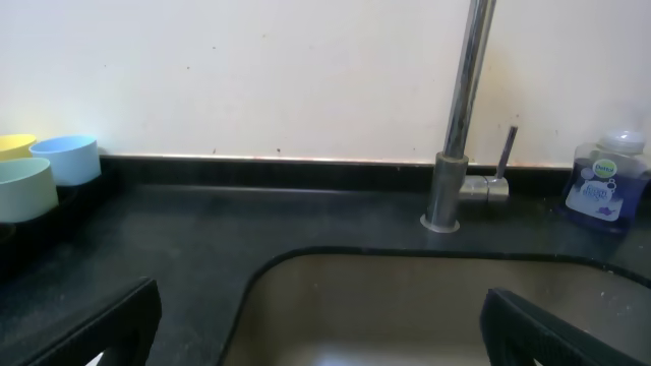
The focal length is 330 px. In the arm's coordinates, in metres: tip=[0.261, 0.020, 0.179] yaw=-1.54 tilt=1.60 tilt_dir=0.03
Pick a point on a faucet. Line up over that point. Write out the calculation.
Faucet: pixel (463, 112)
Going straight down, the gripper lands: below the image
Gap right in the image ≈ 0.144 m
Gap up in the image ≈ 0.285 m
Image right, in the arm's axes = (cos(yaw), sin(yaw)) = (cos(-1.54), sin(-1.54)) = (0.031, -1.000)
Image up, in the arm's axes = (-sin(yaw), cos(yaw)) = (1.000, 0.031)
Move = gap right × image right + gap up × image up = 0.144 × (0.031, -1.000) + 0.285 × (1.000, 0.031) = (0.289, -0.135) m
New position = tip + move = (0.261, 0.020) + (0.289, -0.135) = (0.550, -0.115) m
Length of the move = √(0.289² + (-0.135)²) = 0.319 m
Lined up before moving (within 0.02 m)? 0.319 ≥ 0.02, so no
